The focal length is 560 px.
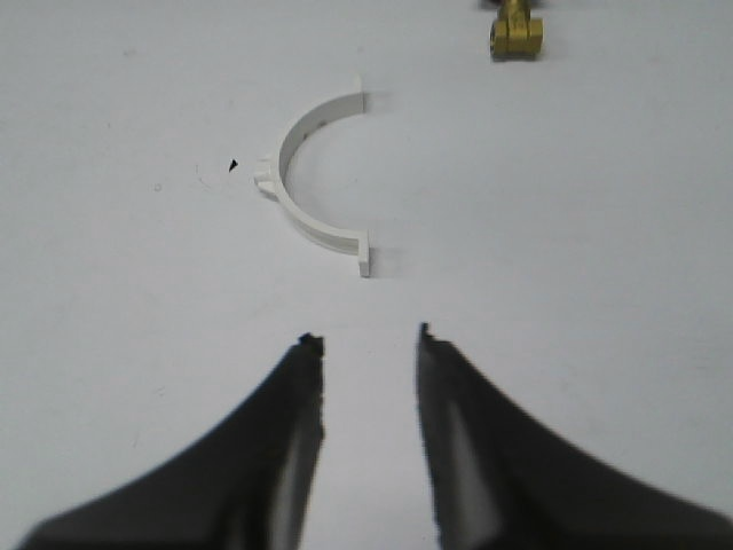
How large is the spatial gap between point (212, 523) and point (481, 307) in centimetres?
27.8

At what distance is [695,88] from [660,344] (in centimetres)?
19.8

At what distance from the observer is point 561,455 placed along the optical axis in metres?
0.074

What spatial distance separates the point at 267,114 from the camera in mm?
407

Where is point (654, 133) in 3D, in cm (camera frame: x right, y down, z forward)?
(19.1, -7.7, 37.7)

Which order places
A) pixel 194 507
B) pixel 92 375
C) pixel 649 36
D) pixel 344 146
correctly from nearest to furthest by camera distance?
pixel 194 507 → pixel 92 375 → pixel 344 146 → pixel 649 36

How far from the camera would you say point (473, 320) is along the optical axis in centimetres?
32.0

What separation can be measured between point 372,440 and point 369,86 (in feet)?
0.827

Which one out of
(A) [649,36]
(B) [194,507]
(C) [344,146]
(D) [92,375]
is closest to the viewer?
(B) [194,507]

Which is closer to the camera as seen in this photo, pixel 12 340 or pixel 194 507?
pixel 194 507

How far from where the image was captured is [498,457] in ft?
0.239

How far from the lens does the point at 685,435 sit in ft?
0.927

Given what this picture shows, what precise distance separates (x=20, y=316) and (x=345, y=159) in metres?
0.222

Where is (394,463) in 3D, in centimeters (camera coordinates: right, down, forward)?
(1.4, 10.8, 28.5)

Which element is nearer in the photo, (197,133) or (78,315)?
(78,315)

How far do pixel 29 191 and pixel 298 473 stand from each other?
0.372m

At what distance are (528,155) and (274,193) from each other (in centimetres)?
17.0

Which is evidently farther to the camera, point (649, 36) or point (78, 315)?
point (649, 36)

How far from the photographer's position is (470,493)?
81mm

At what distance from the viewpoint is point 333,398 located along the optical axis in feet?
0.992

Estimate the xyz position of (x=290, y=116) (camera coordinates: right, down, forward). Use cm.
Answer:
(-5.6, -9.6, 40.5)

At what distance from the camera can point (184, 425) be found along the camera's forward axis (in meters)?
0.300

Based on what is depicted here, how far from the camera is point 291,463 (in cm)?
8.6
